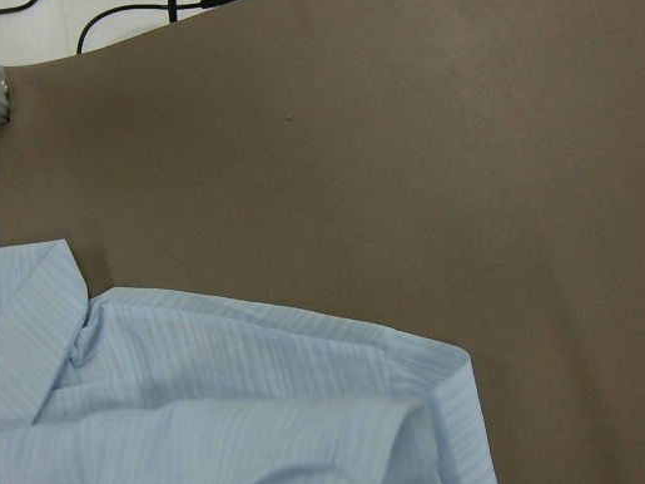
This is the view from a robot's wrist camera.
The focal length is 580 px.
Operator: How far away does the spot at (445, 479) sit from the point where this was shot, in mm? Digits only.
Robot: 245
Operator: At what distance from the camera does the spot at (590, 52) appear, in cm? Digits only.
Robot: 28.1
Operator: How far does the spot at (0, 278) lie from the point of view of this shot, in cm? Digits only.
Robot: 31.3
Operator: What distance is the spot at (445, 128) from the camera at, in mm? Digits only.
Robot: 288
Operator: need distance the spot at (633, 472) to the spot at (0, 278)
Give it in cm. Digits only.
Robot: 32.2
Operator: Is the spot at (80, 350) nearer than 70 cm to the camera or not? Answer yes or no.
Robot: Yes.
